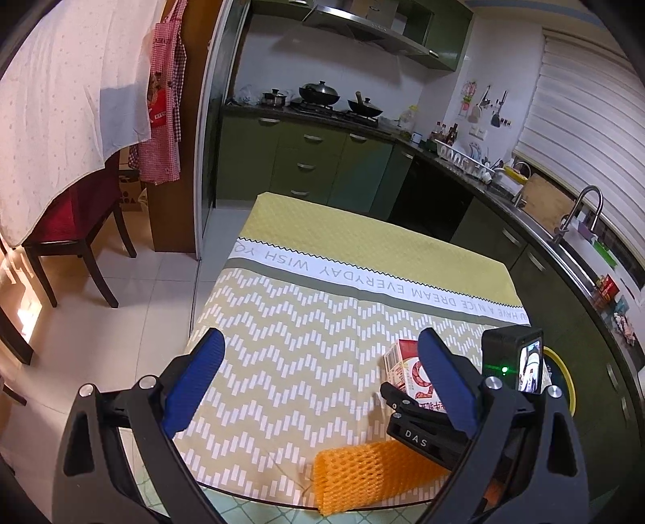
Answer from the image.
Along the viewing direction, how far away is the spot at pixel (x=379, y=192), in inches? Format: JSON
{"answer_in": 76.2}
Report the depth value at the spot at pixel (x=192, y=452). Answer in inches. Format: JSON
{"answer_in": 5.8}
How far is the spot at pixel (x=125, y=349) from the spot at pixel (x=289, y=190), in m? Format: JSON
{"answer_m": 1.506}
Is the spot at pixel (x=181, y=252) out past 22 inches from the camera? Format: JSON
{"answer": true}
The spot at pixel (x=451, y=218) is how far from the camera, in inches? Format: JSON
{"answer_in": 49.0}
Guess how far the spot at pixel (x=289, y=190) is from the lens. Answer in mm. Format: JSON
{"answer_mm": 1796}
